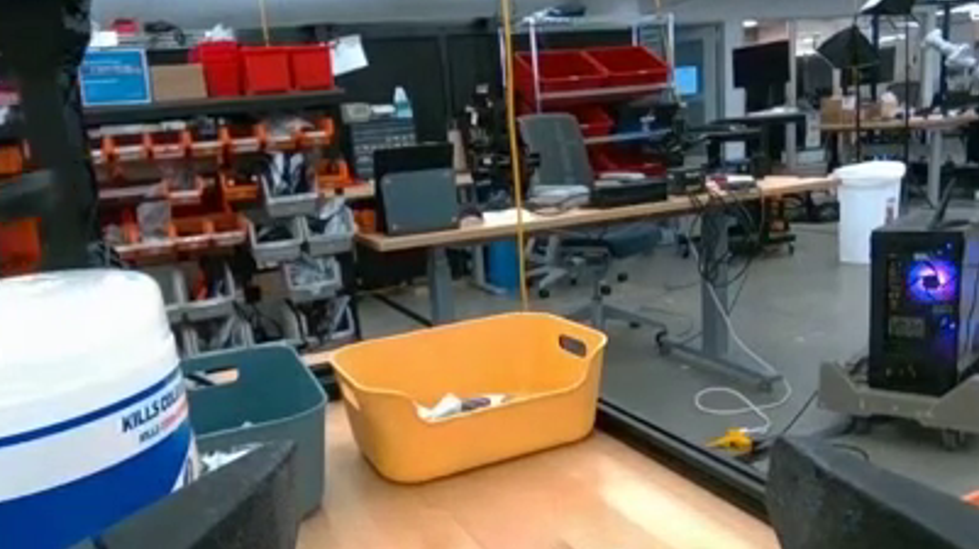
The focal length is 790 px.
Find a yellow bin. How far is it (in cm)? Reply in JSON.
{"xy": [526, 355], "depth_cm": 70.7}
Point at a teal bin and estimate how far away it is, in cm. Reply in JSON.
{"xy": [260, 403], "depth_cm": 68.0}
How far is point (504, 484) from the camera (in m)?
0.56
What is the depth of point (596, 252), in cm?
375.0
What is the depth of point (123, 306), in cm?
23.8
